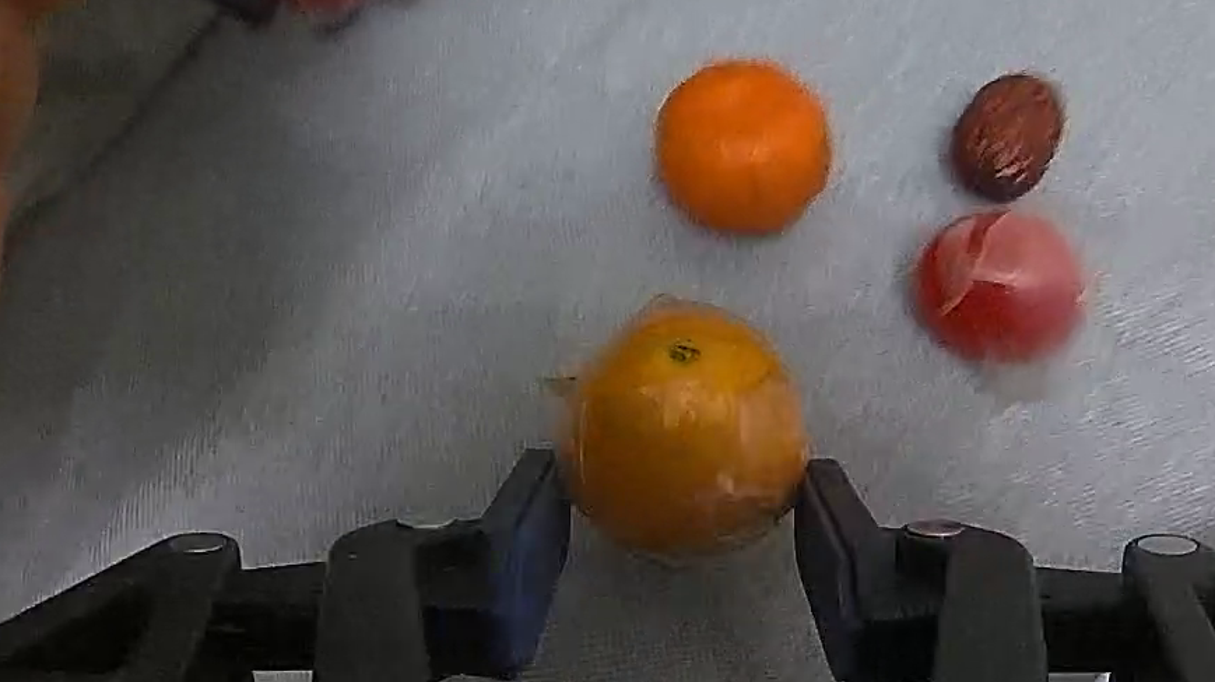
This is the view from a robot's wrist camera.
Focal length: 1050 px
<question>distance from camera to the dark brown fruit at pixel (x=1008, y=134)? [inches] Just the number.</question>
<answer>8.6</answer>
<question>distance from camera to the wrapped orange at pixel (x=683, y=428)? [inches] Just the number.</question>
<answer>5.1</answer>
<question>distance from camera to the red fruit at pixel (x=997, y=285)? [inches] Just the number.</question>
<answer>7.4</answer>
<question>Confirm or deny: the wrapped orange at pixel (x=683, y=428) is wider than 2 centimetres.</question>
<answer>yes</answer>
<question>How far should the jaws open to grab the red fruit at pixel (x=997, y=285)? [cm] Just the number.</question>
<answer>3.4</answer>
